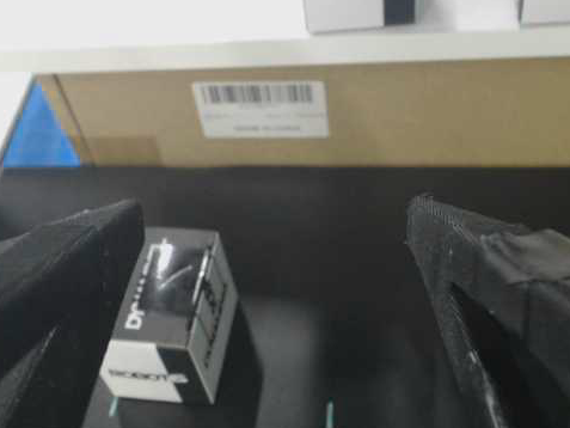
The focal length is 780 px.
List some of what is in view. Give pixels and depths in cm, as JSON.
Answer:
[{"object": "barcode label", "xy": [261, 109], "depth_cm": 41.0}]

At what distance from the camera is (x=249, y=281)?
391mm

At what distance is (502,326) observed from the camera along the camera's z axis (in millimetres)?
131

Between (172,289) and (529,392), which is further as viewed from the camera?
(172,289)

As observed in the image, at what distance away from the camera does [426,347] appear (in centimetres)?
35.7

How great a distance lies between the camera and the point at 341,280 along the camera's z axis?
1.267 ft

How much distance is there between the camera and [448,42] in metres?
0.337

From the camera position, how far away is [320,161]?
43.8 centimetres

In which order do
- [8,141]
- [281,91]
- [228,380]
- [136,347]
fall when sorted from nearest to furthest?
[136,347] < [228,380] < [281,91] < [8,141]

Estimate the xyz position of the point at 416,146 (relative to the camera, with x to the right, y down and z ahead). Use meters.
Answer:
(0.071, -0.037, 0.421)

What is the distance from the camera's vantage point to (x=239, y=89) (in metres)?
0.400

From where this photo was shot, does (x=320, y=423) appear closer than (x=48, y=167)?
Yes

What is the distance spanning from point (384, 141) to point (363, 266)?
0.239 feet

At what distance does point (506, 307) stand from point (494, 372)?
11 mm

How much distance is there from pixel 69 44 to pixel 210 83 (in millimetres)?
74

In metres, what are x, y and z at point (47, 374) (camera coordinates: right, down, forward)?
(-0.037, 0.025, 0.122)

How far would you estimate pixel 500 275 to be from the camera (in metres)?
0.123

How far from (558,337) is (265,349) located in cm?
26.8
